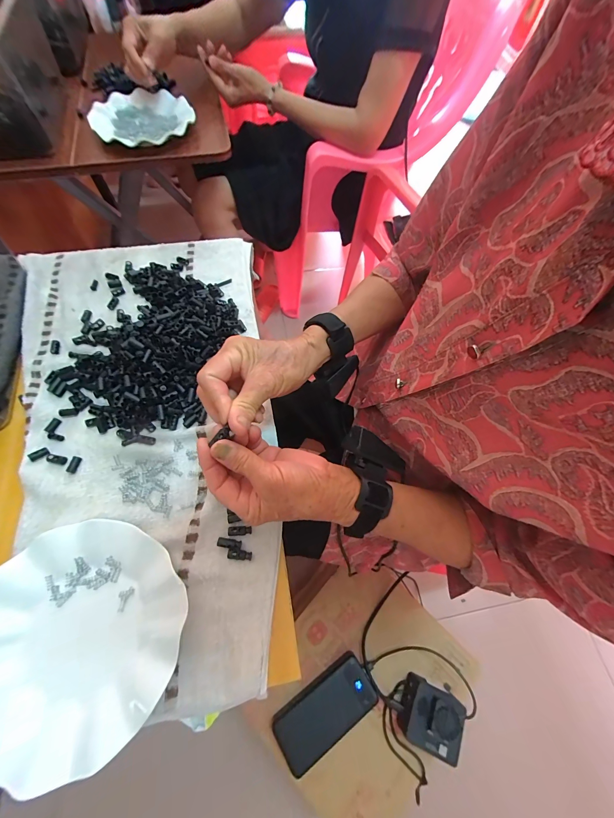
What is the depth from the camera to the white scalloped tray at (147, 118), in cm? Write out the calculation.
Edges: (87, 122), (195, 111)
True size across the line of sight: about 20.7 cm
Apparent size = sqrt((195 - 87)^2 + (122 - 111)^2) = 109 px
Focal length: about 300 px
Depth = focal length * true size / apparent size = 300 * 20.7 / 109 = 57.0 cm
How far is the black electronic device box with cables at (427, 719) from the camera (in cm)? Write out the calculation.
Edges: (410, 672), (455, 766)
True size across the line of sight: about 16.1 cm
Apparent size = sqrt((455 - 410)^2 + (766 - 672)^2) = 104 px
Depth = focal length * true size / apparent size = 300 * 16.1 / 104 = 46.4 cm
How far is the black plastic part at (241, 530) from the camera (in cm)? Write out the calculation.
Edges: (227, 531), (252, 530)
True size across the line of sight: about 2.6 cm
Apparent size = sqrt((252 - 227)^2 + (531 - 530)^2) = 25 px
Depth = focal length * true size / apparent size = 300 * 2.6 / 25 = 31.2 cm
